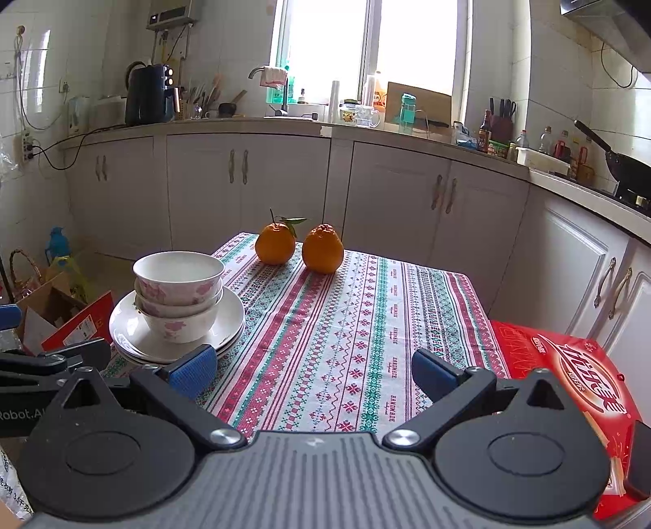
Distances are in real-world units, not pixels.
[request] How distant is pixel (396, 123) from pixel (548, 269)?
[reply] Approx. 38.3in
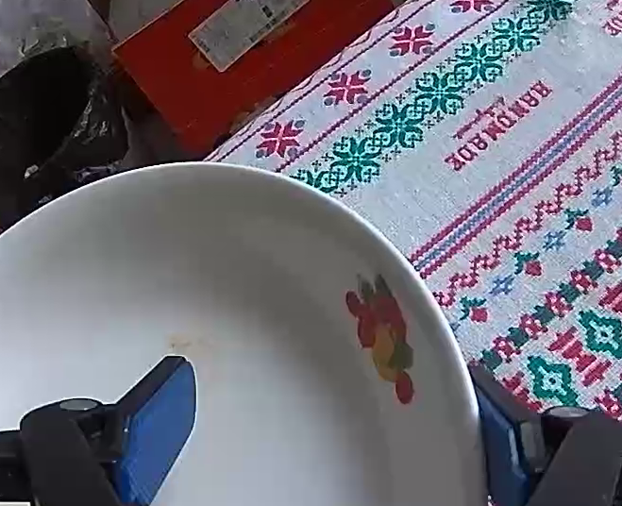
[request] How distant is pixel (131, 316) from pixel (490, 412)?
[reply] Approx. 4.2in
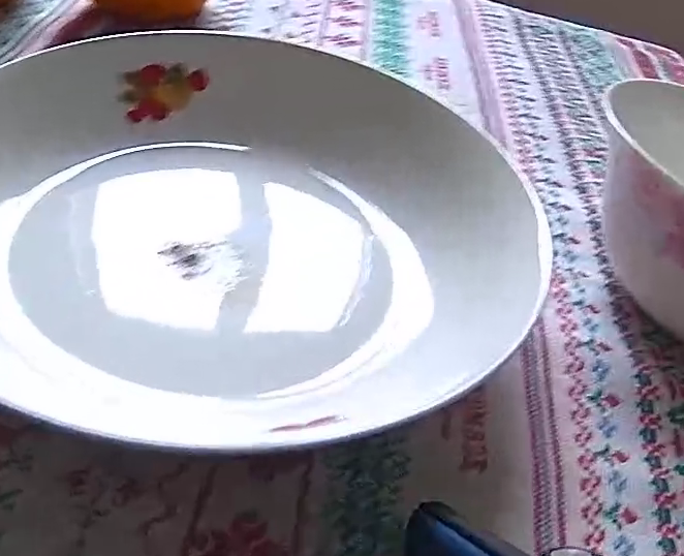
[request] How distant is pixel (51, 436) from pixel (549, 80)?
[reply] Approx. 12.4in
